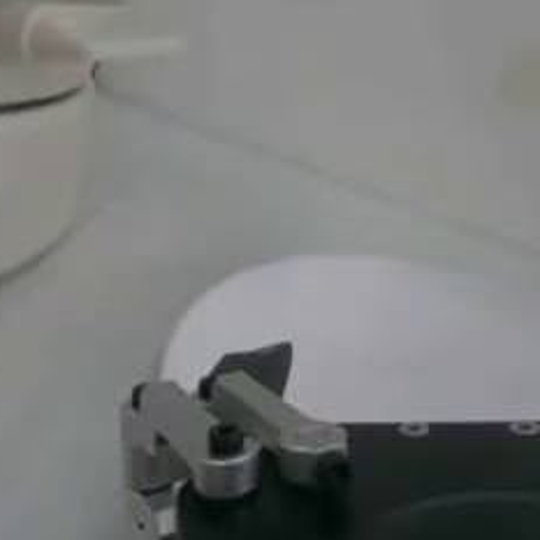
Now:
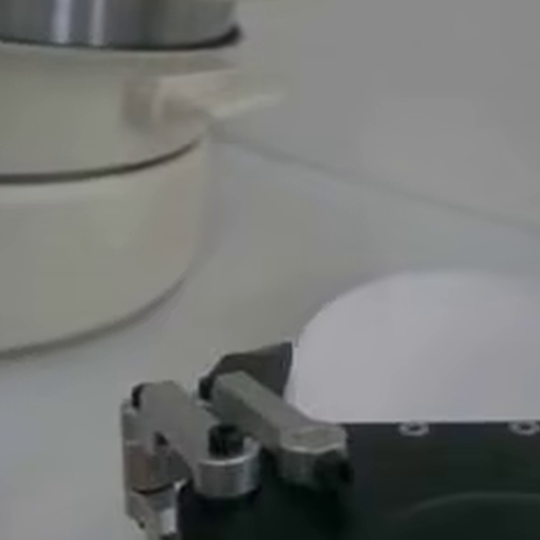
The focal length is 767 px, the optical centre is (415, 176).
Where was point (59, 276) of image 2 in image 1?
out of view
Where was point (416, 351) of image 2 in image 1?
[313, 341]
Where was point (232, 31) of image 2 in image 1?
out of view
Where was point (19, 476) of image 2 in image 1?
out of view
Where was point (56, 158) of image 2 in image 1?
out of view
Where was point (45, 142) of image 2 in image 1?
out of view
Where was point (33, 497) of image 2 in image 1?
out of view
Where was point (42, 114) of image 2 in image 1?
out of view
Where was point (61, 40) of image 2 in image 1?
out of view
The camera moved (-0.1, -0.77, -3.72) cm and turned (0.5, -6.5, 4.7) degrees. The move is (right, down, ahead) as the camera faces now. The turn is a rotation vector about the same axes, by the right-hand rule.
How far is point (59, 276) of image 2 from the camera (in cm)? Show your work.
In image 1: out of view, so can't triangulate
Depth ≈ 34.6 cm
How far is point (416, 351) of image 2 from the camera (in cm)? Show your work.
In image 1: (313, 341)
Lens distortion: small
With the camera's turn undone = (313, 341) rotated by (-0.5, 6.5, -4.7) degrees = (414, 351)
Shift in x = 414 - 416 = -2 px, too small to triangulate
Depth ≈ 42.6 cm
